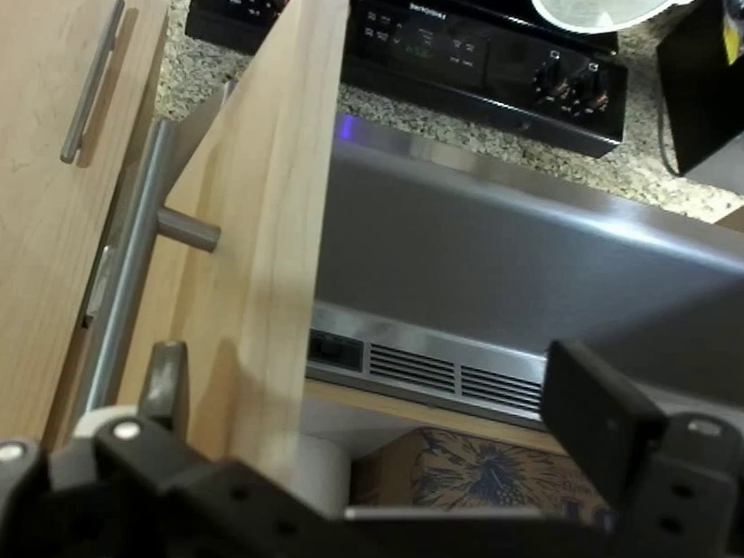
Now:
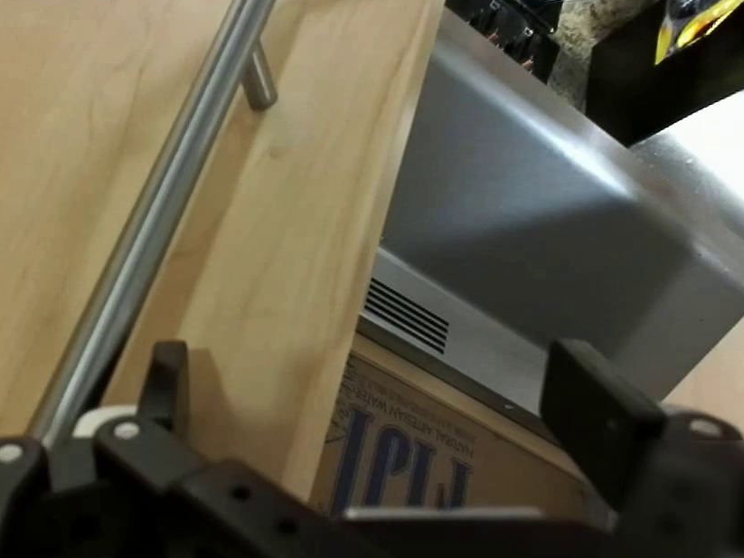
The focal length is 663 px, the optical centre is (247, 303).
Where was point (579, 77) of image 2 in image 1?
[651, 75]
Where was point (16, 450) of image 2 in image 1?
on the gripper
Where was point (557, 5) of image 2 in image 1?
[613, 34]
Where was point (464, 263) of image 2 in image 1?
[622, 352]
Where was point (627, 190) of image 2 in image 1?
out of view
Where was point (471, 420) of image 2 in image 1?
hidden
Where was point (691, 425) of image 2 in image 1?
on the gripper
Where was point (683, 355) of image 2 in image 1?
out of view
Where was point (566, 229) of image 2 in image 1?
[709, 308]
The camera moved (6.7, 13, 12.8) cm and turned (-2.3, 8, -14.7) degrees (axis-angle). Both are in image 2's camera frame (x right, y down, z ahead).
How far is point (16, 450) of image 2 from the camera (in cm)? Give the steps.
Same point in image 1: it moves with the camera, so can't triangulate
Depth ≈ 10.6 cm
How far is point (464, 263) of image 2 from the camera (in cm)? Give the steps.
Same point in image 1: (622, 352)
Lens distortion: small
Corrected for the turn = (622, 352) rotated by (2.3, -8, 14.7) degrees = (488, 399)
Parallax in y = 399 − 263 = 136 px
Pixels from centre = 399 − 303 = 96 px
Depth = (focal length × move down − pixels from centre × move ahead) ÷ parallax = (663 × 13 − 96 × 12.8) ÷ 136 = (8619 − 1228.8) ÷ 136 = 7390.2 ÷ 136 = 54.3 cm
